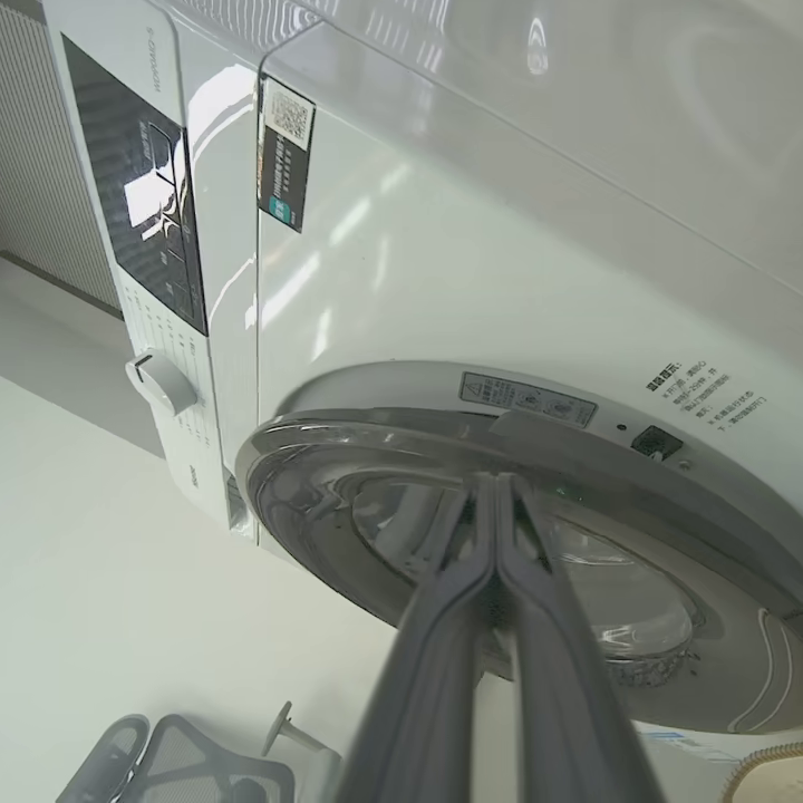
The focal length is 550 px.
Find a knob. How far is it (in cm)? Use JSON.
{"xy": [161, 383], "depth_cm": 44.0}
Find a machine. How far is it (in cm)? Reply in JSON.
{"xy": [538, 241], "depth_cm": 23.6}
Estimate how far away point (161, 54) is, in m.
0.24
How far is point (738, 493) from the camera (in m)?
0.29
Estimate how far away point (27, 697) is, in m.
1.52
